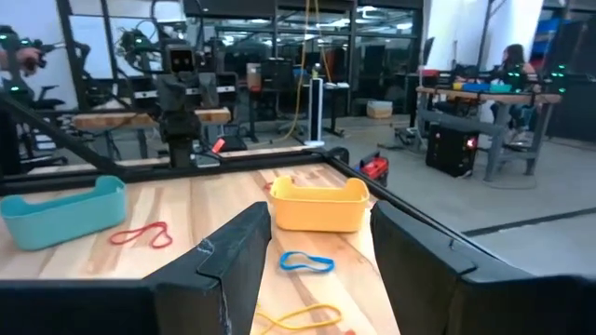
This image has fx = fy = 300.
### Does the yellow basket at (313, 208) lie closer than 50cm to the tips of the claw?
yep

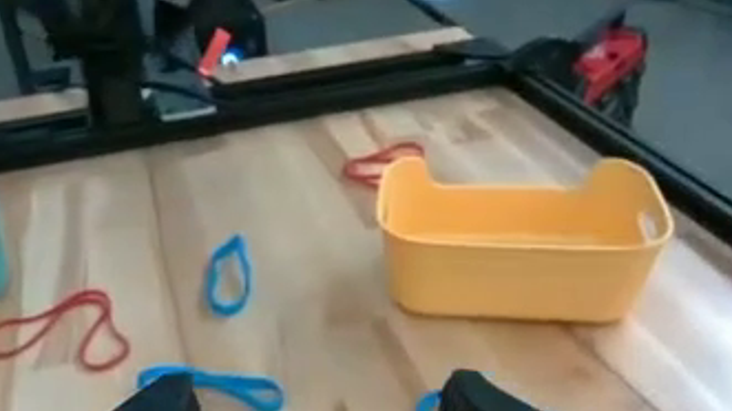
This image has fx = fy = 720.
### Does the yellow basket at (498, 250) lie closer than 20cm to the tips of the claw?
nope

